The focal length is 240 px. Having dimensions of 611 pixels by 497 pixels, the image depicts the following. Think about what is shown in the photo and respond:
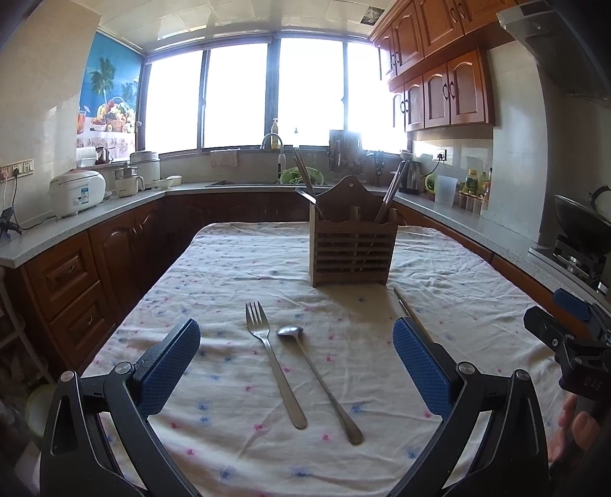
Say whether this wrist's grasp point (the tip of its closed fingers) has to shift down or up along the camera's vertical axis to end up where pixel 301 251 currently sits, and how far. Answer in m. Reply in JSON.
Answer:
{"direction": "up", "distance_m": 0.034}

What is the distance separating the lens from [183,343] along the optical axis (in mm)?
88

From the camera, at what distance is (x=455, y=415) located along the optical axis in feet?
0.134

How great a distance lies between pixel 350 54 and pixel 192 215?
2.035 metres

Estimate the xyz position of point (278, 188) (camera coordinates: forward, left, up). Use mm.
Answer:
(1351, 92, 368)

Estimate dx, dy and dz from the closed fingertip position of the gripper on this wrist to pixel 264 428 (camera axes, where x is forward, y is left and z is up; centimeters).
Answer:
(3.2, 2.6, -12.0)

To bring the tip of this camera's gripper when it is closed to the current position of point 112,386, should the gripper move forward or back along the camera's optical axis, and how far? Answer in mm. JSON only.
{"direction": "back", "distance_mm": 82}

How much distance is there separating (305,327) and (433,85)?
160.8cm

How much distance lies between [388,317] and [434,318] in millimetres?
78

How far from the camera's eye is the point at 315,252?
0.384m

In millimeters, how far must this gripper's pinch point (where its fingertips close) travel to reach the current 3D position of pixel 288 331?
167

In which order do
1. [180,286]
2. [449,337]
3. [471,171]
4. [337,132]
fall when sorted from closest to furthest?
[449,337]
[180,286]
[471,171]
[337,132]

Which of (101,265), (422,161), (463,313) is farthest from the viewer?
(422,161)

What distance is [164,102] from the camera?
5.668ft

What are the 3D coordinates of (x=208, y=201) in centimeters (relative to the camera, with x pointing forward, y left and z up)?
(137.6, 52.7, 30.5)

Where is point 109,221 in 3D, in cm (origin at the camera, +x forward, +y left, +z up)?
(83.7, 84.6, 13.4)

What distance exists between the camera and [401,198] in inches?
46.06

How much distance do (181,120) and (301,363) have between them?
2.350 metres

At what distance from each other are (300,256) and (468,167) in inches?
55.43

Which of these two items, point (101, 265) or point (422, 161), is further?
point (422, 161)

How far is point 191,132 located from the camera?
1.872m

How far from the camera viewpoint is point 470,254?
1.764 ft

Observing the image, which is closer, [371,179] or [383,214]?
[383,214]

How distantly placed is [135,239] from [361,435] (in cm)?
130.0

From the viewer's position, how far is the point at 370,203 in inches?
16.47

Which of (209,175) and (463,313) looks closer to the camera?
(463,313)

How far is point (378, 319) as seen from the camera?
0.316 m
